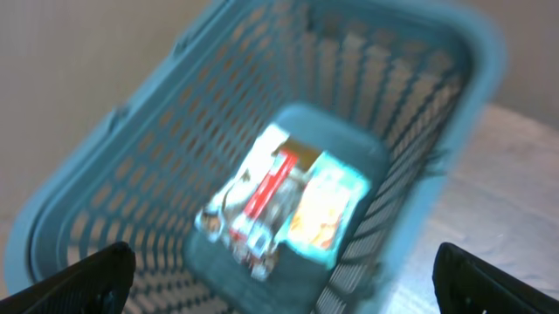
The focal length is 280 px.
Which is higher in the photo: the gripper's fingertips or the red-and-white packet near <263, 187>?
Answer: The red-and-white packet near <263, 187> is higher in the photo.
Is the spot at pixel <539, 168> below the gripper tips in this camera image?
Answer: No.
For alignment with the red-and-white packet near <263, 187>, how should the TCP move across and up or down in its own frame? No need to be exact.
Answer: Go 3 cm left and 17 cm down.
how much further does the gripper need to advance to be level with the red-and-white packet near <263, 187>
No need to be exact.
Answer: Something like 32 cm.
